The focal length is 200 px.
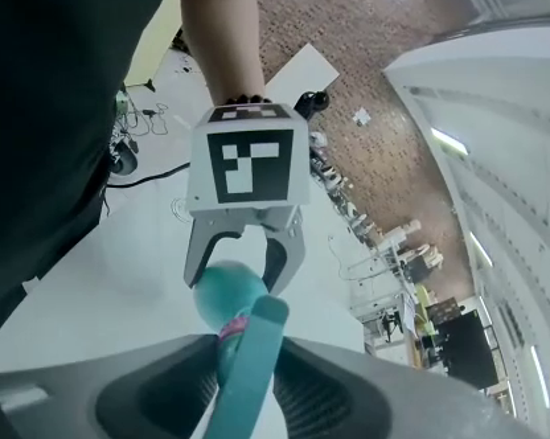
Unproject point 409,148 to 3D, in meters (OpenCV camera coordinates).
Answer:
(2.888, -1.530, 3.875)

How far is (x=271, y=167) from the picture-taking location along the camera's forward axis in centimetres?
12.2

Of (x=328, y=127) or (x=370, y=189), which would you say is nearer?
(x=328, y=127)

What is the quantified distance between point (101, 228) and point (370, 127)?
4638mm

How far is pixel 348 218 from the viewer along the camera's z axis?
4136 millimetres

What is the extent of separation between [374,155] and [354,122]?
82.9 cm

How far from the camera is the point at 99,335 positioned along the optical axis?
16.3 centimetres

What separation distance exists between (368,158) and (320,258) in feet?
9.719

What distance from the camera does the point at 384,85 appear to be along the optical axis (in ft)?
10.935

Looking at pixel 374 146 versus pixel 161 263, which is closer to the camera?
pixel 161 263

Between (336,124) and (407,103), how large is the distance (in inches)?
58.80

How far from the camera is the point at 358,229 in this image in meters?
4.071

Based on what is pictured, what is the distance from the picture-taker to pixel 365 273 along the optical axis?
3209mm

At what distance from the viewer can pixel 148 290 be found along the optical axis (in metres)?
0.243

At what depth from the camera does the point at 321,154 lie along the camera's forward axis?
4.309 m

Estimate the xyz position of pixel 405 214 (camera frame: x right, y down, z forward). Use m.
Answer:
(3.277, -0.156, 4.679)

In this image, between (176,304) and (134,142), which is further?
(134,142)

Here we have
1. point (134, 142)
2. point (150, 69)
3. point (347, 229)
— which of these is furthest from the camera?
point (347, 229)

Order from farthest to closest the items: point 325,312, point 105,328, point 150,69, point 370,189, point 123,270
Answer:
point 370,189, point 150,69, point 325,312, point 123,270, point 105,328

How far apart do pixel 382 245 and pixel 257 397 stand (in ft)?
17.732

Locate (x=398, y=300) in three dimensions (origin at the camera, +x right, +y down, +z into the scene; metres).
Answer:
(1.036, 0.645, 1.464)

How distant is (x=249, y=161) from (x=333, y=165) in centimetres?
464.2

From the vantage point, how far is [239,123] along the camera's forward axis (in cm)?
10.4
